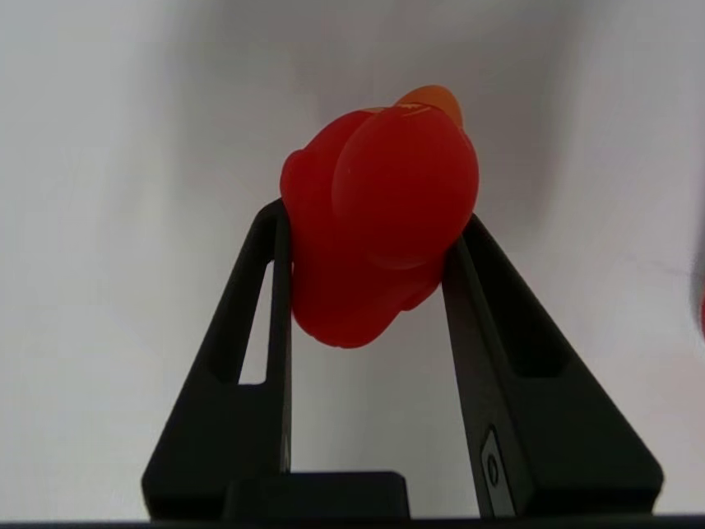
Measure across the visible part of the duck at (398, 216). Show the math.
Real size ≈ 3.6 cm
Edges: (291, 228), (473, 209)
Size in the image = √((473 − 291)² + (228 − 209)²) = 183 px
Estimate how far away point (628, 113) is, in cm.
15.0
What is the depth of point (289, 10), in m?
0.146
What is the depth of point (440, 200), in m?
0.093
